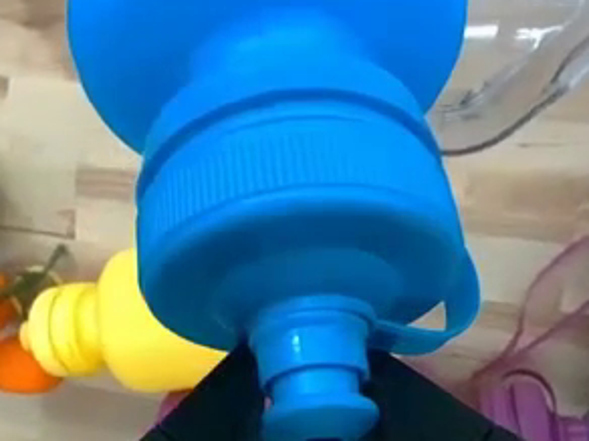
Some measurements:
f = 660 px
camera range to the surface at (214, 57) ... 0.111 m
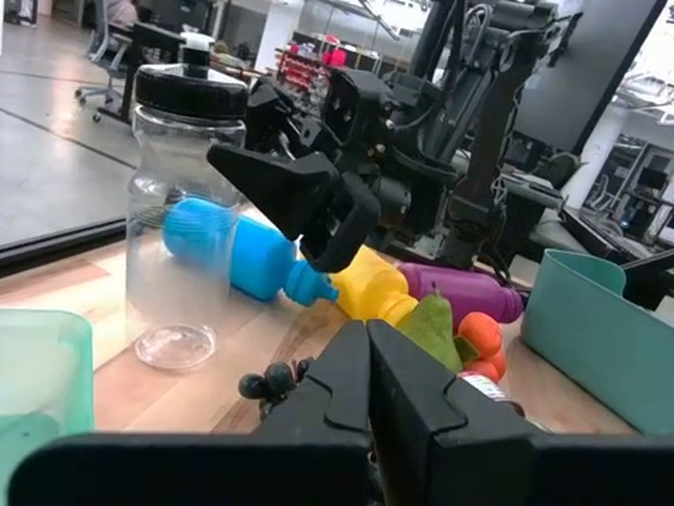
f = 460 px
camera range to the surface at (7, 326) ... 0.247 m
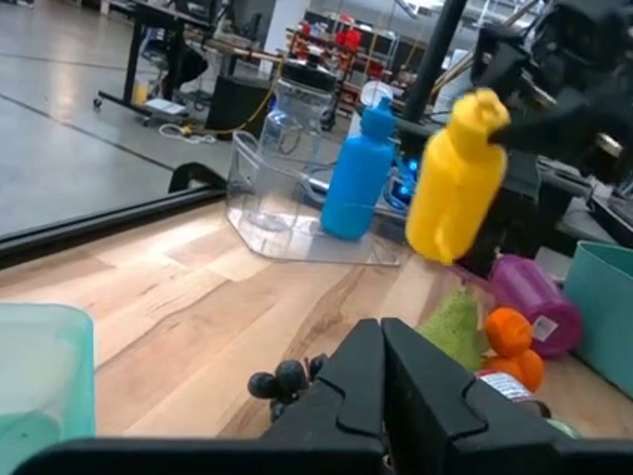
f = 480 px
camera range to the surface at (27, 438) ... 0.264 m
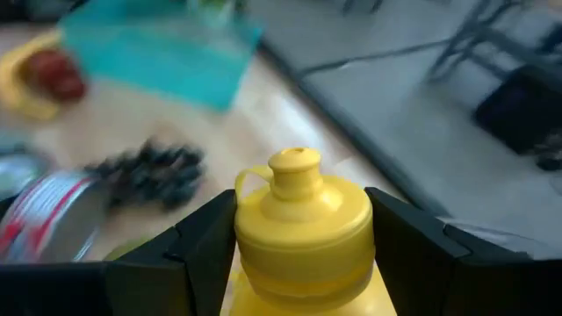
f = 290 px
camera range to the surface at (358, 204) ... 0.085 m
